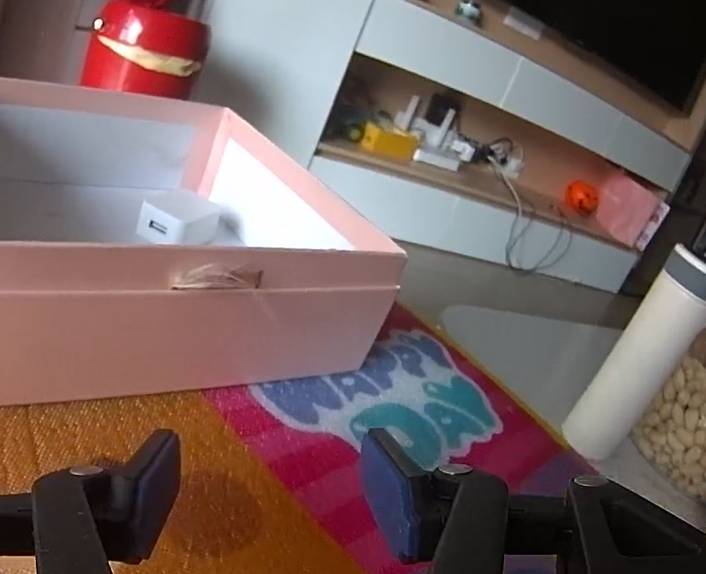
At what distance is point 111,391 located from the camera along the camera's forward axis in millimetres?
225

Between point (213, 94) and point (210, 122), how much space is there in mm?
1328

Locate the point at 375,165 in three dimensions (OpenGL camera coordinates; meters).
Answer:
(0.073, 0.380, -1.937)

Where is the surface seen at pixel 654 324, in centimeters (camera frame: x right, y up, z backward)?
(28.1, -3.3, -52.8)

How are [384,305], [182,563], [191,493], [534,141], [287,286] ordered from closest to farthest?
[182,563], [191,493], [287,286], [384,305], [534,141]

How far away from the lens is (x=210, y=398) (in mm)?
254

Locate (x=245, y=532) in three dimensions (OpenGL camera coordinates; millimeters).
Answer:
(-35, -84, -199)

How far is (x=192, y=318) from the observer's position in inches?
9.02

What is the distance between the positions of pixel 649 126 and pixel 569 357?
6.465 feet

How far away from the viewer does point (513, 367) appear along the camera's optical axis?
0.691 meters

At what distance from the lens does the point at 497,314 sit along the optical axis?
0.814m

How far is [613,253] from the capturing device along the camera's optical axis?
2612 millimetres

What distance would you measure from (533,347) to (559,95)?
62.95 inches

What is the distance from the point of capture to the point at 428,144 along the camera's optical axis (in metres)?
2.271

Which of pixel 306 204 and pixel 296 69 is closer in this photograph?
pixel 306 204

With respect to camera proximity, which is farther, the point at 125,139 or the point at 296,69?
the point at 296,69

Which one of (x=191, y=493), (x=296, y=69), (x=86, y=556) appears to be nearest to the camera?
(x=86, y=556)

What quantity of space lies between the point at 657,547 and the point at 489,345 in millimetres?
646

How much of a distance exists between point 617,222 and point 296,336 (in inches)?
106.43

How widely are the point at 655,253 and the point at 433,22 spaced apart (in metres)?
1.742

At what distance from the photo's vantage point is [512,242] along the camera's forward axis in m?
2.329

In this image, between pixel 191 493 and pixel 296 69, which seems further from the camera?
pixel 296 69

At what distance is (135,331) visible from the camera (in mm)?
217
